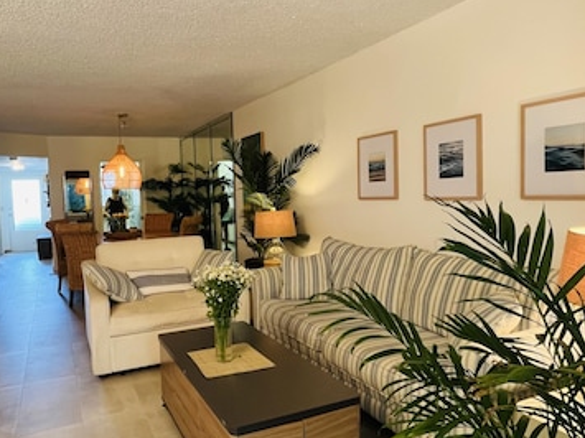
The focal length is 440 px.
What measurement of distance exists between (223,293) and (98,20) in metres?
1.92

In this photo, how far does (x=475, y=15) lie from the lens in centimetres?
294

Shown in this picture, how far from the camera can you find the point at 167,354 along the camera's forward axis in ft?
8.28

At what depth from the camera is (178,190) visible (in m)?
8.26

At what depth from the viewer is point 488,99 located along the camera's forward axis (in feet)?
9.65

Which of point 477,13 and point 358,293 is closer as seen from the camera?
point 358,293

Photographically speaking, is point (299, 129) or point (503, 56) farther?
point (299, 129)

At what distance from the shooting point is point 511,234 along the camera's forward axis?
1.07 meters

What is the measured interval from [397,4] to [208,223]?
5192mm

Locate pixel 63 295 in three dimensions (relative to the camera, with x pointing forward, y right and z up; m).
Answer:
(5.60, -3.20, -1.07)

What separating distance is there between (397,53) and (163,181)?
587 centimetres

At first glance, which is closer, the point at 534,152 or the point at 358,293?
the point at 358,293

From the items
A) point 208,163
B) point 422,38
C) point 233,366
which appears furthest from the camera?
point 208,163

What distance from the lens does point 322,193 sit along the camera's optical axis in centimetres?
451

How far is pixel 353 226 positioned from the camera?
4128mm

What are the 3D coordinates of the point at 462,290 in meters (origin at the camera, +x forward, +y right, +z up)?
(2.71, 0.93, -0.41)

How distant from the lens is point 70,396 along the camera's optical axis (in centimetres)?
275

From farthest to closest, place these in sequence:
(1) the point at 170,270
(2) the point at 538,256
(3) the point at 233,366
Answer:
(1) the point at 170,270 > (3) the point at 233,366 > (2) the point at 538,256

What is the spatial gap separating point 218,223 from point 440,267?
482cm

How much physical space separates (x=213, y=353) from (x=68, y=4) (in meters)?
2.18

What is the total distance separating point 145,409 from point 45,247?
25.4 ft

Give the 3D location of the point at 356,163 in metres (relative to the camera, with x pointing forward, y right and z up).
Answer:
(4.01, 0.52, 0.49)

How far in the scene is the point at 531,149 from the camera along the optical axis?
275 centimetres
